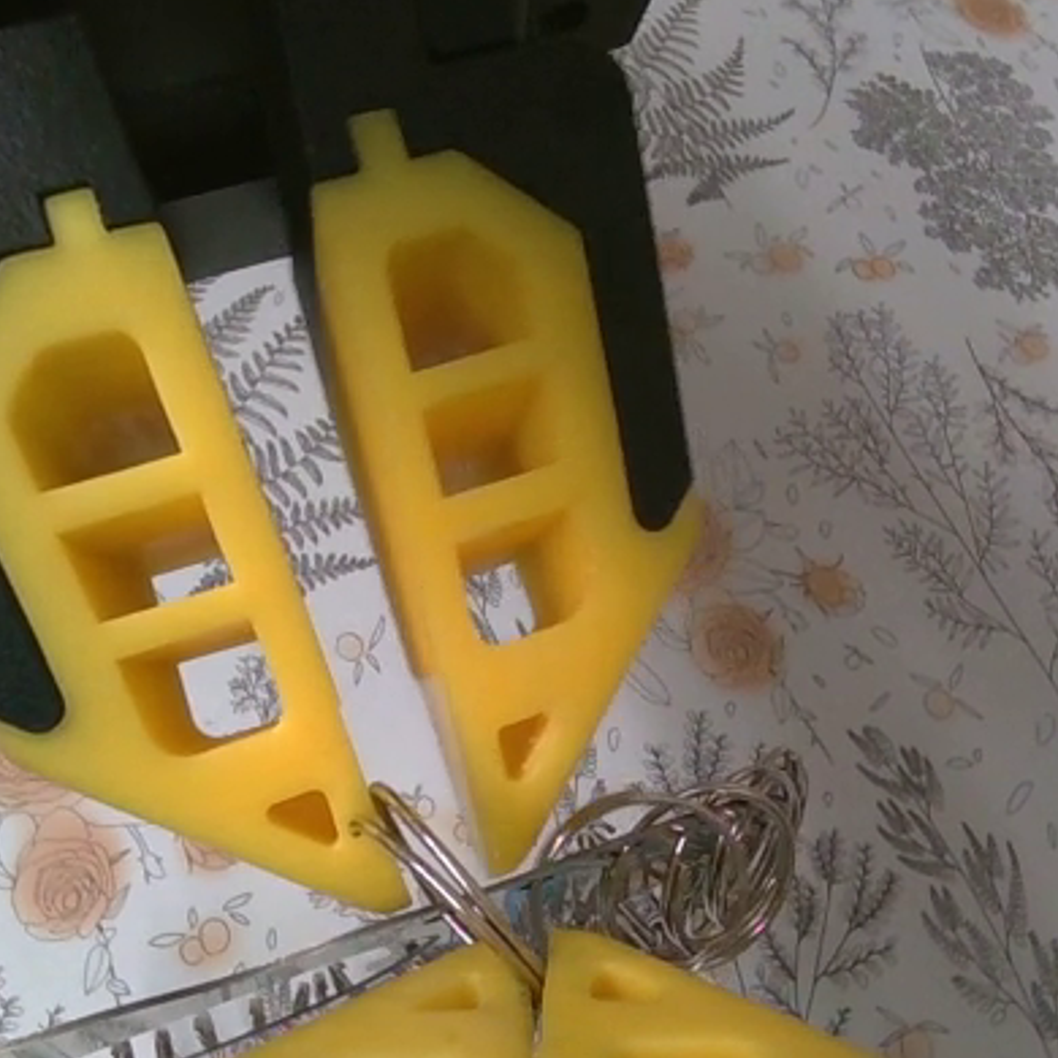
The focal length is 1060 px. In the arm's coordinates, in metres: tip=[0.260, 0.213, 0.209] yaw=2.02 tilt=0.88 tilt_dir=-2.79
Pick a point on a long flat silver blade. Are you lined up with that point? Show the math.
Long flat silver blade: at (39, 1048)
Going straight down, the gripper lands at: (436, 1052)
Offset right in the picture: about -0.097 m
Offset up in the picture: about 0.001 m
Picture right, in the arm's axes = (cos(yaw), sin(yaw)) = (cos(2.02), sin(2.02)) = (-0.434, 0.901)
Picture up, in the arm's axes = (-sin(yaw), cos(yaw)) = (-0.901, -0.434)
Move = offset right * picture right + offset up * picture up = -0.097 * (-0.434, 0.901) + 0.001 * (-0.901, -0.434) = (0.041, -0.088) m
Goal = tip + move = (0.260, 0.213) + (0.041, -0.088) = (0.301, 0.125) m
Distance to move = sqrt(0.041^2 + (-0.088)^2) = 0.097 m
Lined up (within 0.02 m)? 0.097 >= 0.02, so no
